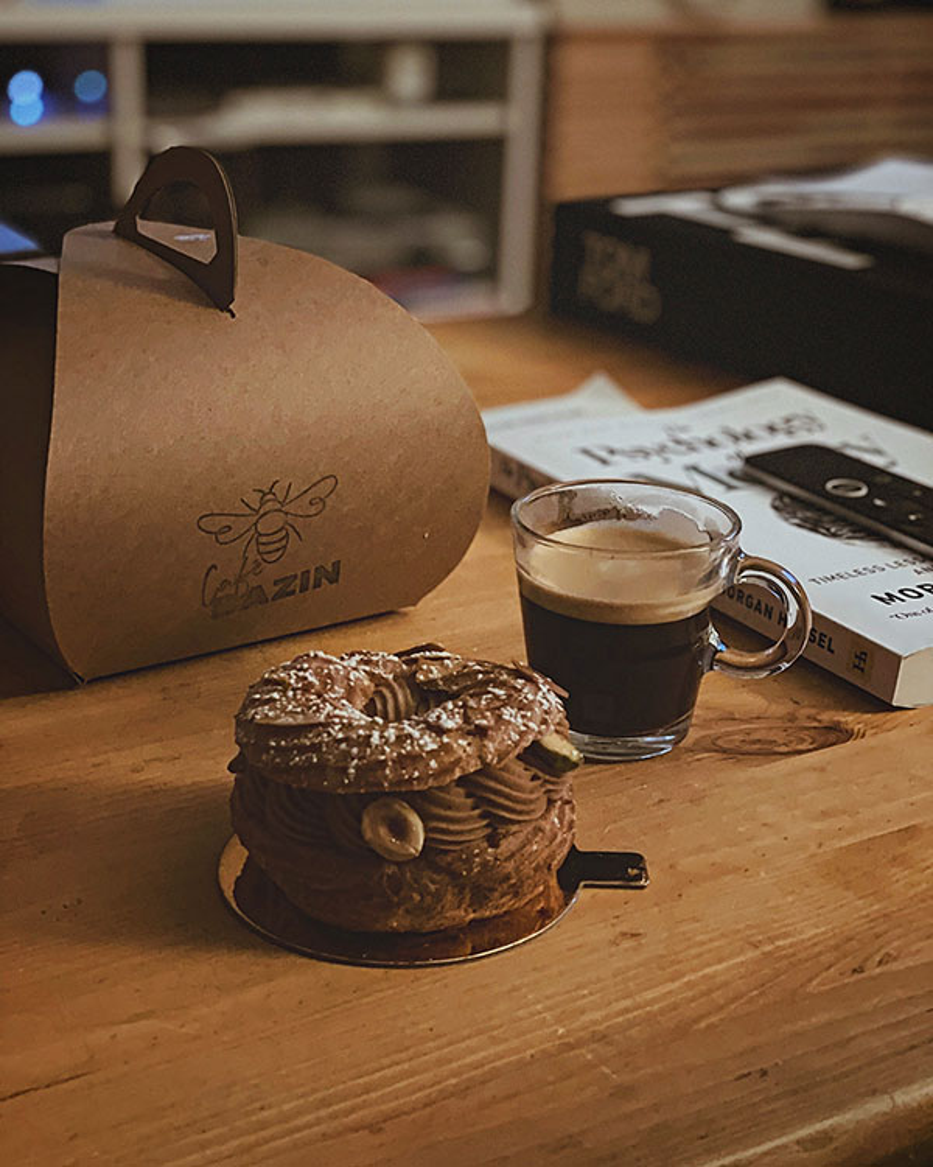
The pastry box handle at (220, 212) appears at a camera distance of seventy centimetres.
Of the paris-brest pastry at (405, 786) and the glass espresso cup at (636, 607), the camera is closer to the paris-brest pastry.
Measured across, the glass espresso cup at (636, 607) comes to seven centimetres.
